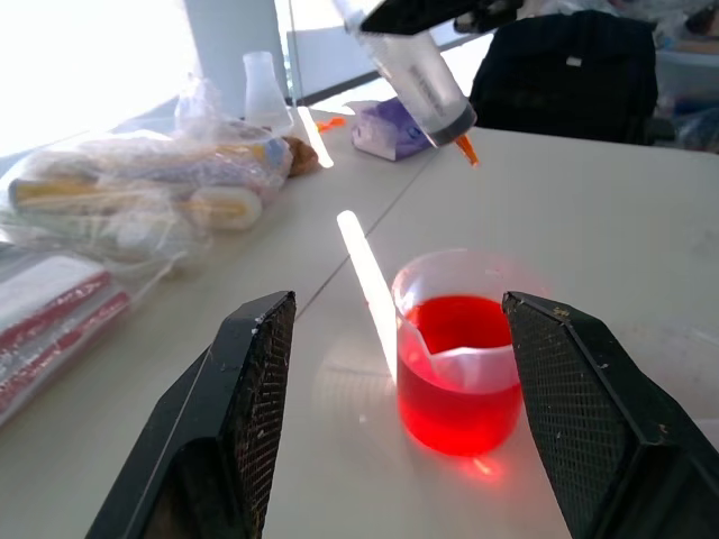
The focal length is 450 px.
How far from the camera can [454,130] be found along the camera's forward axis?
0.307 m

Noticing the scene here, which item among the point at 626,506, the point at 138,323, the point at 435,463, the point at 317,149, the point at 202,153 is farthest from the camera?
the point at 317,149

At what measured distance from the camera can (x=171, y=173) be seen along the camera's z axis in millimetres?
514

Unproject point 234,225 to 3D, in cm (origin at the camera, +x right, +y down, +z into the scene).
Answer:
(-14.2, -5.2, 50.5)

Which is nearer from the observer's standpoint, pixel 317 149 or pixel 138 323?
pixel 138 323

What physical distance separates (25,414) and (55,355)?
0.163 feet

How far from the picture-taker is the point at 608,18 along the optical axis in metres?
1.215

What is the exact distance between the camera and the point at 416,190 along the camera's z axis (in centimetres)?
59.3

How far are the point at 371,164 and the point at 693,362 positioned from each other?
467mm

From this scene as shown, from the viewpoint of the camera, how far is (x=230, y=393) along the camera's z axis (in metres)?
0.062

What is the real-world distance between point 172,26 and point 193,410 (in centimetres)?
98.1

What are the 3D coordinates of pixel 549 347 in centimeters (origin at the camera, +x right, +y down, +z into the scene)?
(3.5, 1.4, 8.1)

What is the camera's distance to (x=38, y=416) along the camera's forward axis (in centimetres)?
33.3

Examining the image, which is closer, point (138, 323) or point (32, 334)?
point (32, 334)

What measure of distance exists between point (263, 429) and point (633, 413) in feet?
0.179

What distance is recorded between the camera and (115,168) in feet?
1.711

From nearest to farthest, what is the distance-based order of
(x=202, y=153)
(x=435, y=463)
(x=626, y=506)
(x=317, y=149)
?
(x=626, y=506), (x=435, y=463), (x=202, y=153), (x=317, y=149)

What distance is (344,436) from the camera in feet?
1.004

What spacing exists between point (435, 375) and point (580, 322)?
0.176 metres

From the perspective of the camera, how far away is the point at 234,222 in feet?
1.650

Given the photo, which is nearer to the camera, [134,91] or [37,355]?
[37,355]

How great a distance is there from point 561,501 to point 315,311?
0.345m

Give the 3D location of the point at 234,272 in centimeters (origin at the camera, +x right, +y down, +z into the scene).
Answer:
(-13.0, 0.2, 46.5)
